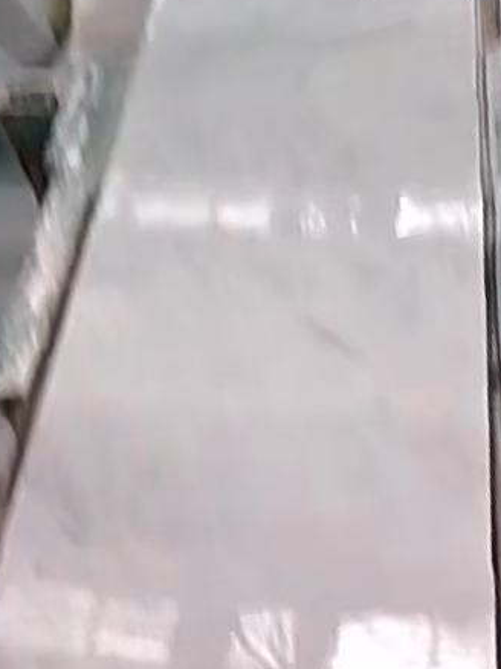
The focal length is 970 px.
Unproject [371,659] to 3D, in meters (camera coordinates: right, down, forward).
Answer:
(0.068, 0.182, 0.539)

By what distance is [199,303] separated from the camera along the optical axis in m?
0.695

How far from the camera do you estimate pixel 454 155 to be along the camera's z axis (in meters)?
0.746

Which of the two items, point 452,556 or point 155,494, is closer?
point 452,556

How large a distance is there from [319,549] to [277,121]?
37.3 centimetres

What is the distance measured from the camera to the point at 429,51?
81.9 cm

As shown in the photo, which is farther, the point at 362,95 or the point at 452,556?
the point at 362,95

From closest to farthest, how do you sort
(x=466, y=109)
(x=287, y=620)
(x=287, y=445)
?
(x=287, y=620) → (x=287, y=445) → (x=466, y=109)

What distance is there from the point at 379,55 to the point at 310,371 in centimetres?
32.5

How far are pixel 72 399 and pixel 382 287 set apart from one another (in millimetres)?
229

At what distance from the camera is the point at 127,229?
2.469 feet

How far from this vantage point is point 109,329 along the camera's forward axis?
703 millimetres

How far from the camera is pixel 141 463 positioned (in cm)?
63.6

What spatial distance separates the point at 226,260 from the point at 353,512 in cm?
21.8

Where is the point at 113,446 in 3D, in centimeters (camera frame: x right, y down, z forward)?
(-9.1, 7.5, 64.7)

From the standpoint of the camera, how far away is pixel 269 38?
84.9 cm

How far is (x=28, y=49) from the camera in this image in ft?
3.655

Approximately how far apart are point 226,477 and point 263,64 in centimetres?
39.1

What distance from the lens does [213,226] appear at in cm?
73.3

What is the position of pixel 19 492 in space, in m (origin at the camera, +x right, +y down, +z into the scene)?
(-0.152, 0.104, 0.642)

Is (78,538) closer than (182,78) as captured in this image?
Yes

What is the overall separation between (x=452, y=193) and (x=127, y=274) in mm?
252

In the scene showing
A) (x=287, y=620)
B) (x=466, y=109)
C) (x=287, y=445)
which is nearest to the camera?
(x=287, y=620)
